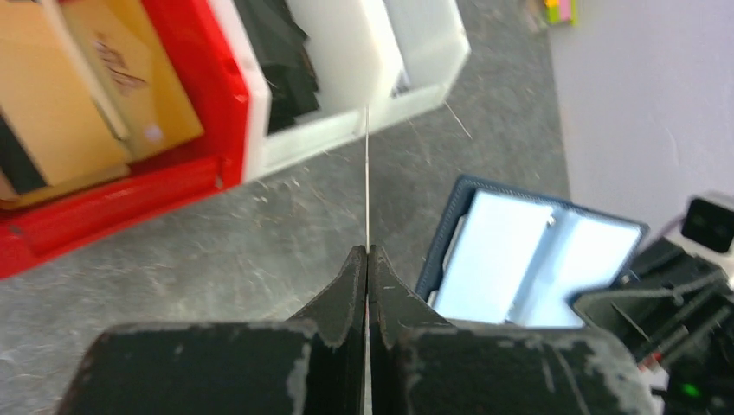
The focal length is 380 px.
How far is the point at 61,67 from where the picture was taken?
0.606 feet

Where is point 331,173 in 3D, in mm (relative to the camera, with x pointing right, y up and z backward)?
(-35, 30, -320)

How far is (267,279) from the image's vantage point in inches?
10.56

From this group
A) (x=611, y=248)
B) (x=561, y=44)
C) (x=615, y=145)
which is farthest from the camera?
(x=561, y=44)

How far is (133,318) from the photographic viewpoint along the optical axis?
20.9 cm

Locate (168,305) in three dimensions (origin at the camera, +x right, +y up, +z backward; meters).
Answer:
(-0.123, -0.058, -0.222)

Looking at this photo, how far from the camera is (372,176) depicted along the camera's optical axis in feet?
1.16

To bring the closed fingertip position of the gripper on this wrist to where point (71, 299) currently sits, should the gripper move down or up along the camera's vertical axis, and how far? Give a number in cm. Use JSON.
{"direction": "down", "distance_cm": 2.9}

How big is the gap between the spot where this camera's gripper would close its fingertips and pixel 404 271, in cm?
22.5

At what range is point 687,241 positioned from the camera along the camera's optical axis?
32.9cm

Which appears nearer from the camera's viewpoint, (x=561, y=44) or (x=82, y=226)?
(x=82, y=226)

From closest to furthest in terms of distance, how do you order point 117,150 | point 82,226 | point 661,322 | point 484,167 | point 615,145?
point 82,226 → point 117,150 → point 661,322 → point 484,167 → point 615,145

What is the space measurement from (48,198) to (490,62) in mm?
537

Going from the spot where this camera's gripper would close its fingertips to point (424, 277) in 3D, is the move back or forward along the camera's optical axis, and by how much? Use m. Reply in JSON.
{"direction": "forward", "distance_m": 0.110}

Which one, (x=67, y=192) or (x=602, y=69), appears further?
(x=602, y=69)

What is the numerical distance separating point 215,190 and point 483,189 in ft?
0.54

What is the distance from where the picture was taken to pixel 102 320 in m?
0.20

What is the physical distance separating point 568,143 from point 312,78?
2.087 ft

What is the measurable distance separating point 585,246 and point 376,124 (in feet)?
0.60

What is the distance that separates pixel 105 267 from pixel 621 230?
0.33 meters

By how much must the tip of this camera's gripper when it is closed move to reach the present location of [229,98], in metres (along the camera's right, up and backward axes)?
(-0.070, 0.074, -0.038)

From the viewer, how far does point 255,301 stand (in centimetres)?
26.0

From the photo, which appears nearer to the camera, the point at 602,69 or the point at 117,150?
the point at 117,150

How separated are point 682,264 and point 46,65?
440 mm

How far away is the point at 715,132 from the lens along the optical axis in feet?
1.97

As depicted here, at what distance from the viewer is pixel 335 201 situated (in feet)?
1.04

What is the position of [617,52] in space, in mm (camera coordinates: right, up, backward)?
(461, 295, -697)
